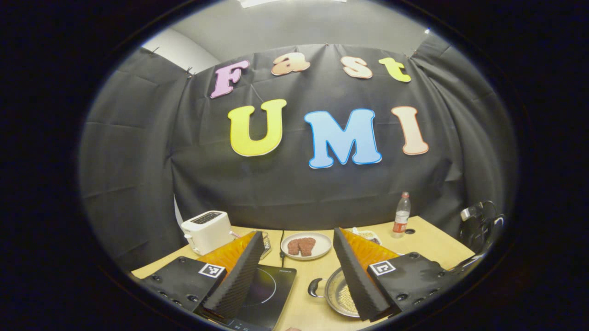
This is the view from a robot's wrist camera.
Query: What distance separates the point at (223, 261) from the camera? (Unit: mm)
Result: It's roughly 81 mm from the lens.
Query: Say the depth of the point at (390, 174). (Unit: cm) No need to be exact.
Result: The depth is 68 cm.
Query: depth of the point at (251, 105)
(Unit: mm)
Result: About 809 mm.
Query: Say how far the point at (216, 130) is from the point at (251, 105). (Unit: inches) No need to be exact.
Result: About 11 in, straight-line.
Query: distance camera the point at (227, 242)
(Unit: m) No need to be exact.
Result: 0.58 m from the camera.
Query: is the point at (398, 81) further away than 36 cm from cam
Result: Yes
